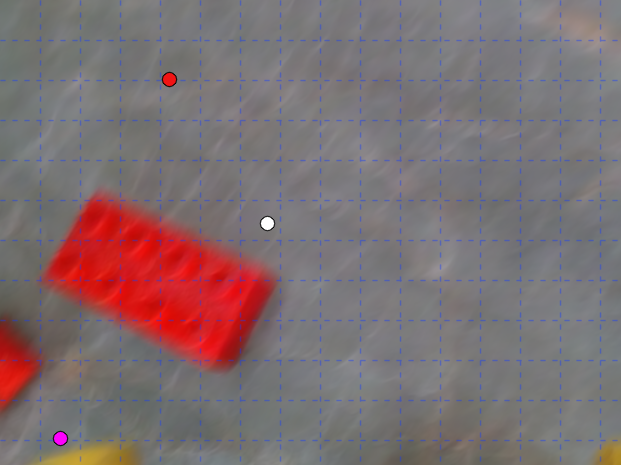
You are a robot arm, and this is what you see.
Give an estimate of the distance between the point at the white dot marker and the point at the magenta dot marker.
Measured point to point, the point at the white dot marker and the point at the magenta dot marker are 9.6cm apart.

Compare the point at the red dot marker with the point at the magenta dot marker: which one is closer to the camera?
Checking the point at the red dot marker against the point at the magenta dot marker, the one with less depth is the point at the magenta dot marker.

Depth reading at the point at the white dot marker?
Looking through the camera, the point at the white dot marker is about 21.2cm away.

